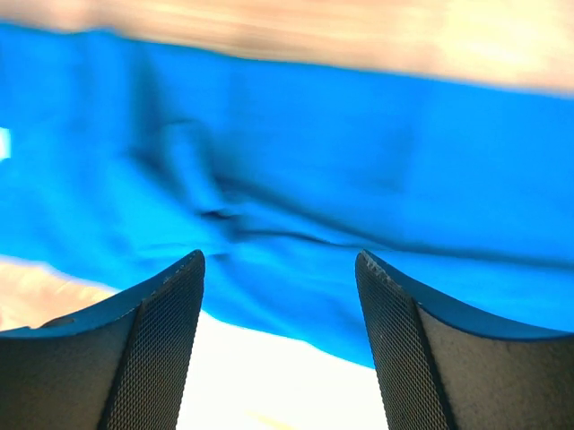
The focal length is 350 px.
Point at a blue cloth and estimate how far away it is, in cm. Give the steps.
Position in the image: (156, 152)
Opposite edges: (264, 331), (303, 66)
Span in pixels = sqrt((303 - 264)**2 + (331 - 66)**2) = 268 px
Actual span ~ 18.6 cm
Distance from the camera = focal length * actual span / span in pixels = 350 * 18.6 / 268 = 24.3 cm
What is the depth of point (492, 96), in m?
0.192
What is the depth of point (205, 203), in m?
0.227
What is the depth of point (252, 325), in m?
0.260
